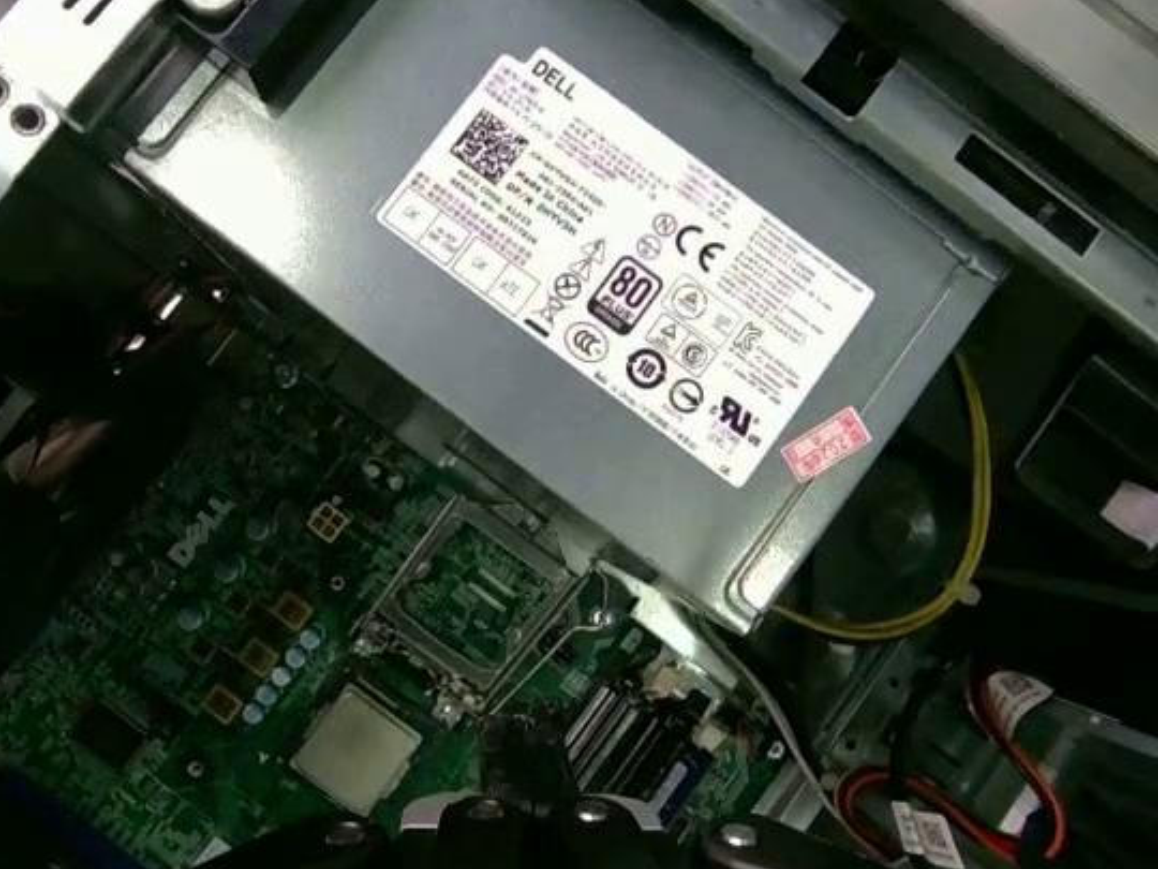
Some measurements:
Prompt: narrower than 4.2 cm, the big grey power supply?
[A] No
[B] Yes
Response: A

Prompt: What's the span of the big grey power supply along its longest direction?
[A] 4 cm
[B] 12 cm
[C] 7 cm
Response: B

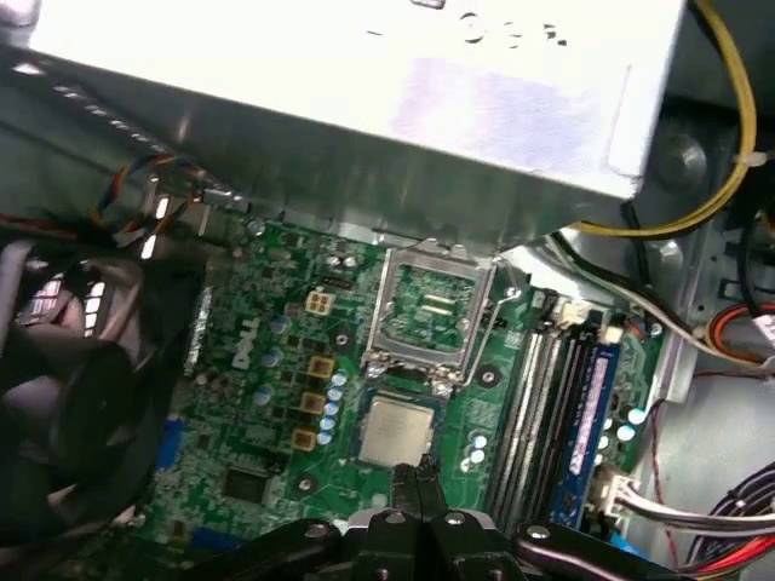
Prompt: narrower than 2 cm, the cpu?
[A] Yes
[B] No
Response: B

